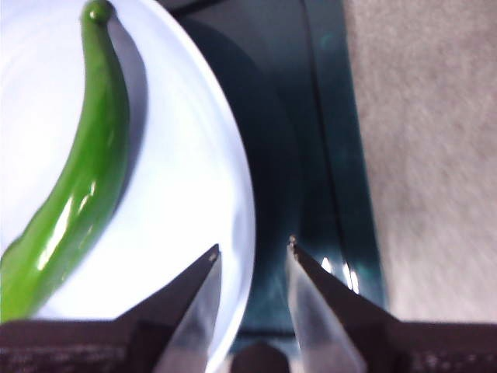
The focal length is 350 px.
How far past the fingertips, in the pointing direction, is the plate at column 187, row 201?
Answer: 2.7 cm
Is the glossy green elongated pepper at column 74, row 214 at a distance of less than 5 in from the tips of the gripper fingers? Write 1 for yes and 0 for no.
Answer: 1
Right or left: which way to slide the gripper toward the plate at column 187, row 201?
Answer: left
